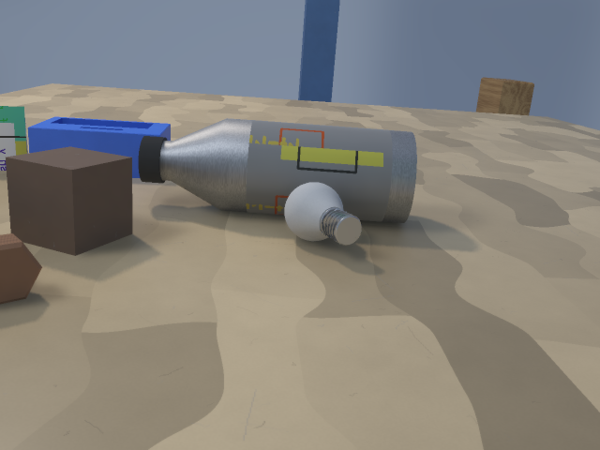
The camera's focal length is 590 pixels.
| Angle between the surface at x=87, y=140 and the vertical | 0° |
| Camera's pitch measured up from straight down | 73° |
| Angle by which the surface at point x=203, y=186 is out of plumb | 21° |
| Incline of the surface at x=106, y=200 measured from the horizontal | 90° |
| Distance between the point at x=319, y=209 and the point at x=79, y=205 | 12.3 centimeters |
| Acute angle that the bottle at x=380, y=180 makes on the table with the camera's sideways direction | 0° |
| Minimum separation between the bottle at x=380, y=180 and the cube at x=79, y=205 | 4.1 centimeters |
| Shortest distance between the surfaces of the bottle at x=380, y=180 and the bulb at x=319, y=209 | 0.7 centimeters |
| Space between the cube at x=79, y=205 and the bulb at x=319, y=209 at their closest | 8.5 centimeters |
